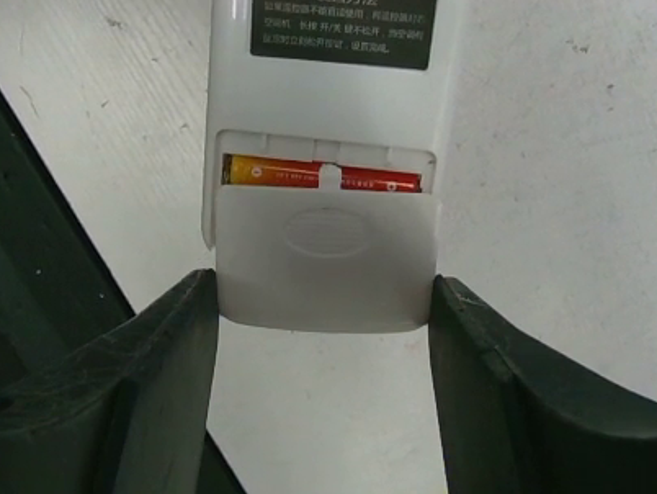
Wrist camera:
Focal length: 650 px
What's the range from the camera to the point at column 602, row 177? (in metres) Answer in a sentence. The depth of the point at column 602, row 177 is 0.331 metres.
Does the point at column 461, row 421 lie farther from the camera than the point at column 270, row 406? No
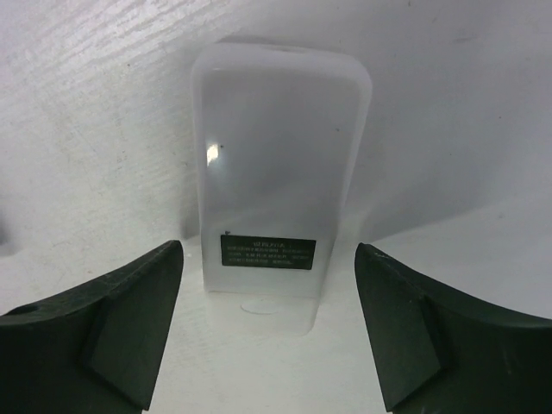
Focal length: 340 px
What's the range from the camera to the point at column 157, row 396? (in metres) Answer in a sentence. The depth of the point at column 157, row 396 is 0.248 metres.
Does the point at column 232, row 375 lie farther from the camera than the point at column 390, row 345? Yes
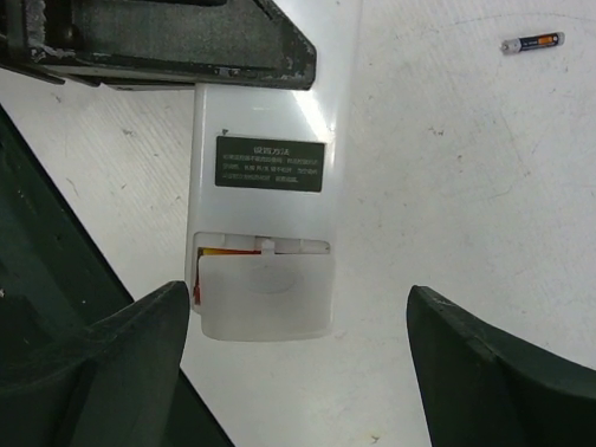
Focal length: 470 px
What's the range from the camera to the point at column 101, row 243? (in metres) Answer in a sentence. The depth of the point at column 101, row 243 is 0.352 metres.
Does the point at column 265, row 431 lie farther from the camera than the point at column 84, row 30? Yes
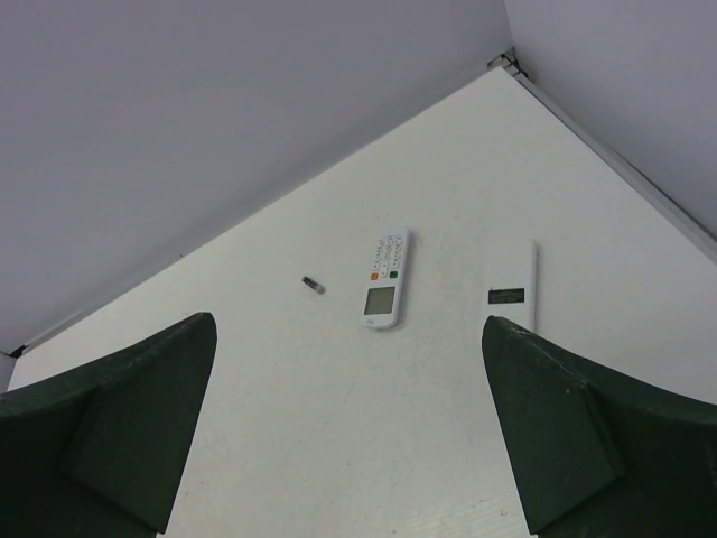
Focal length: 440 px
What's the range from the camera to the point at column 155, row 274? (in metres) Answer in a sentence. The depth of the point at column 155, row 274 is 0.833 metres.
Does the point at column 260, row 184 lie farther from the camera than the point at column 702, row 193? Yes
